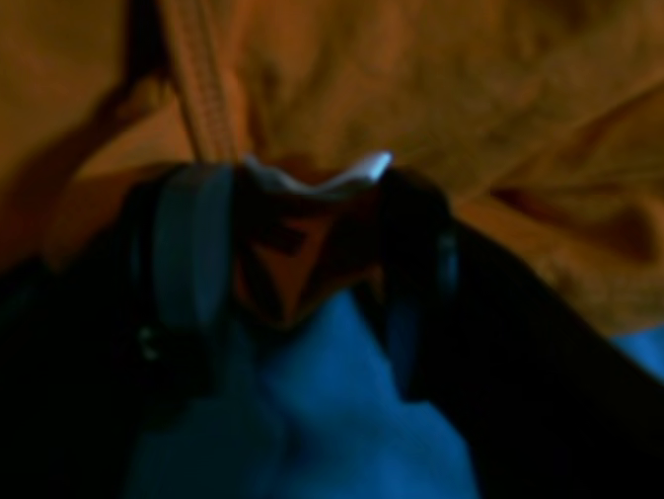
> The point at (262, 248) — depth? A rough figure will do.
Roughly 10 cm from the viewpoint.
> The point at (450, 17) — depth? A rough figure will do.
Roughly 10 cm from the viewpoint.
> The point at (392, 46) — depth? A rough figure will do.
Roughly 10 cm from the viewpoint.
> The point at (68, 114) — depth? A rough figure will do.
Roughly 10 cm from the viewpoint.
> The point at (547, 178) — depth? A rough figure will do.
Roughly 11 cm from the viewpoint.
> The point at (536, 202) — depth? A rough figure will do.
Roughly 11 cm from the viewpoint.
